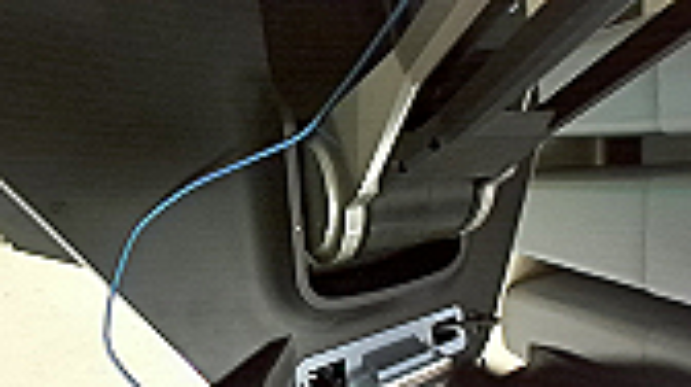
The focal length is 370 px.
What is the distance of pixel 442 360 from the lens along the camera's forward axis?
40.3cm

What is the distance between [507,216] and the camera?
506mm

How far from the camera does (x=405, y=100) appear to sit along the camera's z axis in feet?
0.785

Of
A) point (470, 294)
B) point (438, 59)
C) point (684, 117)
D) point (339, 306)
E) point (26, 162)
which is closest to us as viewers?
point (438, 59)

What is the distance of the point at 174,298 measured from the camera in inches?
12.14

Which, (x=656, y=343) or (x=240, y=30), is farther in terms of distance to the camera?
(x=656, y=343)

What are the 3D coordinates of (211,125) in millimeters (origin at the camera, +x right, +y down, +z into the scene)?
(-116, -59, 325)

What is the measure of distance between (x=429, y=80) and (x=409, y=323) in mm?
284

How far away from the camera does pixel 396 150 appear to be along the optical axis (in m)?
0.267

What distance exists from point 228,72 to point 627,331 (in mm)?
878

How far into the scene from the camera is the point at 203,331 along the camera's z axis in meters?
0.317

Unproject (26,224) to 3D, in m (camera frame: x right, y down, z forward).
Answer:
(-0.236, 0.023, 0.276)

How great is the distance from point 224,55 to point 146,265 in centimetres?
19.2

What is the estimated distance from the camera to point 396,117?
0.248 m

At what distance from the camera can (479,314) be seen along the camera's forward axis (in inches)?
18.66

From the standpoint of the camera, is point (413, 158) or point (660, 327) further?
point (660, 327)

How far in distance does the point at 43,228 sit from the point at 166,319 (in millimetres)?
113

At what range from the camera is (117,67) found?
0.992 feet

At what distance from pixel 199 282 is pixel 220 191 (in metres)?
0.079

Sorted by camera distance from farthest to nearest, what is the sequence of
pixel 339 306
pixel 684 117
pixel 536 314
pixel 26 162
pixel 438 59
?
1. pixel 536 314
2. pixel 684 117
3. pixel 339 306
4. pixel 26 162
5. pixel 438 59

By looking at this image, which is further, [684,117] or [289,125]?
[684,117]

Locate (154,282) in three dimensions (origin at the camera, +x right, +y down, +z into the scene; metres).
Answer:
(-0.155, 0.072, 0.302)

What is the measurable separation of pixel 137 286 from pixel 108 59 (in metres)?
0.184
